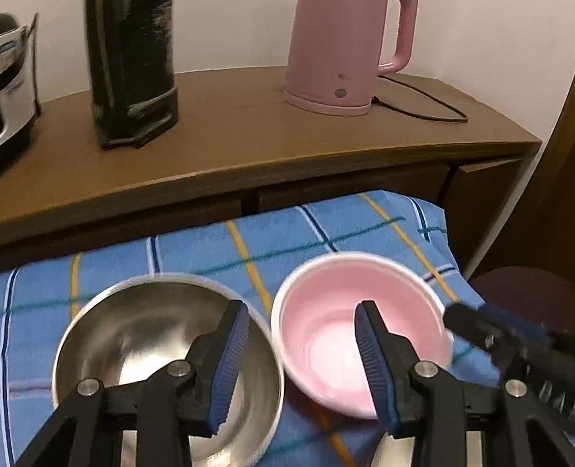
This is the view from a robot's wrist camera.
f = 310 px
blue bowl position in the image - Blue bowl not visible
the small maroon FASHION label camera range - Not in the image
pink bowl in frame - Y
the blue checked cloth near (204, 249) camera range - 10.9 in
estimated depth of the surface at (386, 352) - 3.3 in
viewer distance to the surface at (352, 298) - 9.1 in
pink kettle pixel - (341, 35)
